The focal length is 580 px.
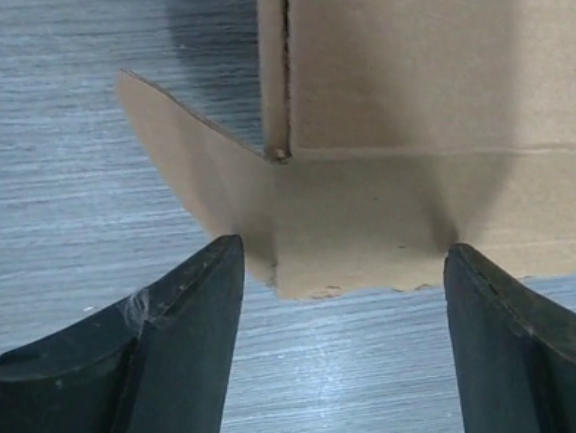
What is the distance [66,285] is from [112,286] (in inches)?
0.60

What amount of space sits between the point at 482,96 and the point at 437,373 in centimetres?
16.5

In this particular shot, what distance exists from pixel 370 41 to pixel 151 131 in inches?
3.47

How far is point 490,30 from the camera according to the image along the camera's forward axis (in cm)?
10.6

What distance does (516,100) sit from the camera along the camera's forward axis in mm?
114

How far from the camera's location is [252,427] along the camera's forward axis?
0.257 metres

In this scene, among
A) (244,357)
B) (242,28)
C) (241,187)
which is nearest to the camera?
(241,187)

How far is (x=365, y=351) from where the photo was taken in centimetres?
23.8

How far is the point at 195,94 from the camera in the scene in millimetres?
176

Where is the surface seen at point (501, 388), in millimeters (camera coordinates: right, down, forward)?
(35, 28, 92)

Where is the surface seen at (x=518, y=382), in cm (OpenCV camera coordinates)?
(3.4, 2.4, 8.2)

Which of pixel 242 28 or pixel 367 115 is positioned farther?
pixel 242 28

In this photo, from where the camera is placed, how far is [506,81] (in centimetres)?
11.2

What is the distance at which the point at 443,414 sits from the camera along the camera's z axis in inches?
10.34

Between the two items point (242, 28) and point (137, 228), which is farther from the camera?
point (137, 228)

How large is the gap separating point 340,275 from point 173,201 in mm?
76

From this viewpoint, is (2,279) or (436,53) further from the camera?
(2,279)

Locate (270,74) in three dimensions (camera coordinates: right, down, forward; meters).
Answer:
(-0.003, -0.028, 0.111)

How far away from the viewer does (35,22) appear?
16.3cm

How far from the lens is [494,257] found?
14.3cm

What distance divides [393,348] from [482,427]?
13.3cm

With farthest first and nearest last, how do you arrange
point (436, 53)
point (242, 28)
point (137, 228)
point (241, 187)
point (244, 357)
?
point (244, 357) → point (137, 228) → point (242, 28) → point (241, 187) → point (436, 53)
